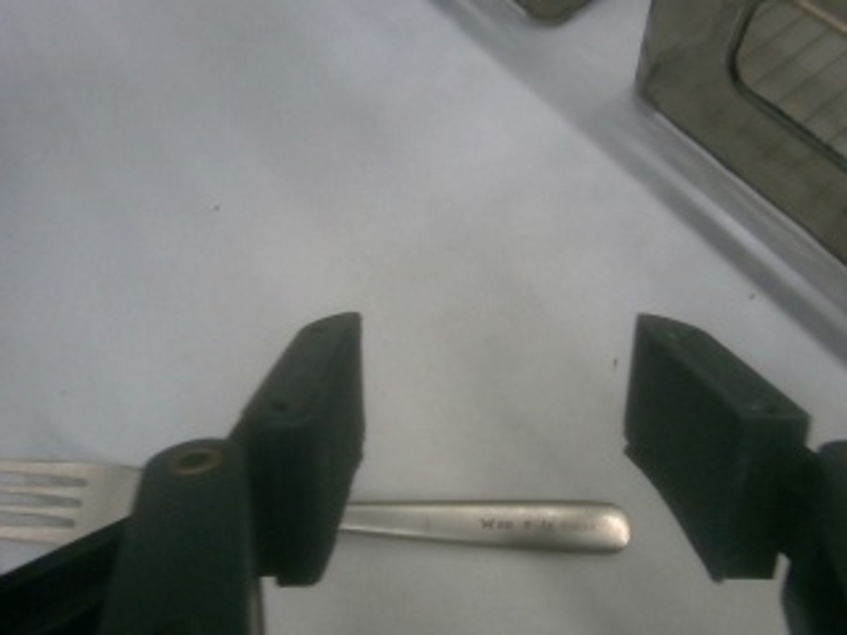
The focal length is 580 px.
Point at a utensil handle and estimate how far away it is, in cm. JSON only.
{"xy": [543, 525], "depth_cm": 15.2}
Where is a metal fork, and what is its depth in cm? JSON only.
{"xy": [83, 496], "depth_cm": 17.4}
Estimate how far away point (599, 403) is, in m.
0.163
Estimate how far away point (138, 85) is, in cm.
23.5
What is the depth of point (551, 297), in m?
0.176
